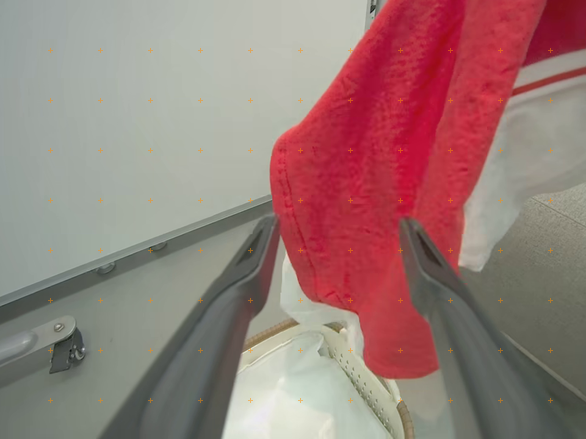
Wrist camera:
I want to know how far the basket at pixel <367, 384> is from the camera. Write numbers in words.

forty centimetres

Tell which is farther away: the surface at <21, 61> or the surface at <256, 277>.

the surface at <21, 61>

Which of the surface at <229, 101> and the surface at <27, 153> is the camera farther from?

the surface at <229, 101>

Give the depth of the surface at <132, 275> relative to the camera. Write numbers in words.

seventy-one centimetres

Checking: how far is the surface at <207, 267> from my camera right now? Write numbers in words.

seventy-two centimetres

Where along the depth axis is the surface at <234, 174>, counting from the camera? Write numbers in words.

seventy centimetres

